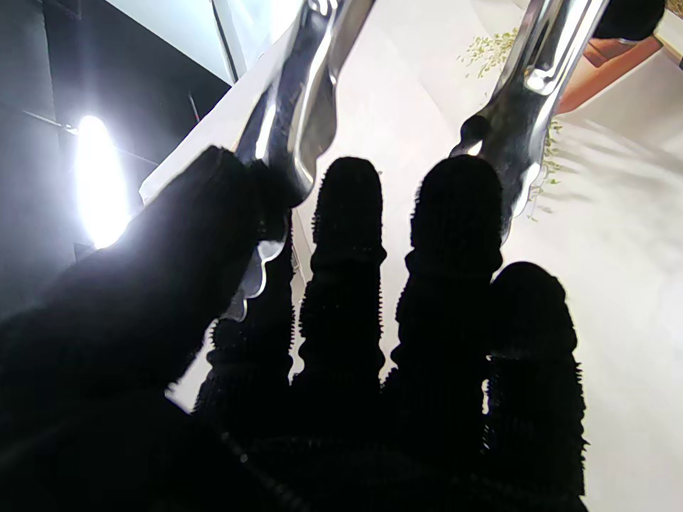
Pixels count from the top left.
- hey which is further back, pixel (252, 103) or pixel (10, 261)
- Pixel (10, 261)
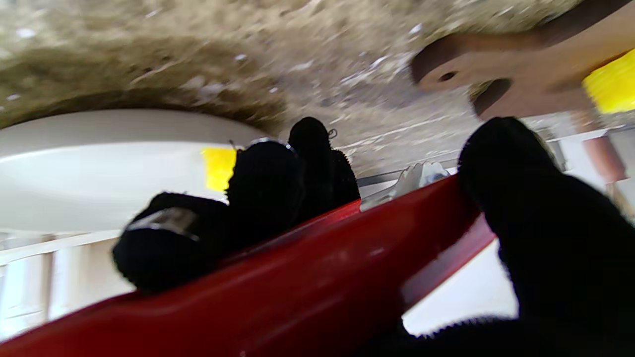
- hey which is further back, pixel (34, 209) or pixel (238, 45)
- Pixel (34, 209)
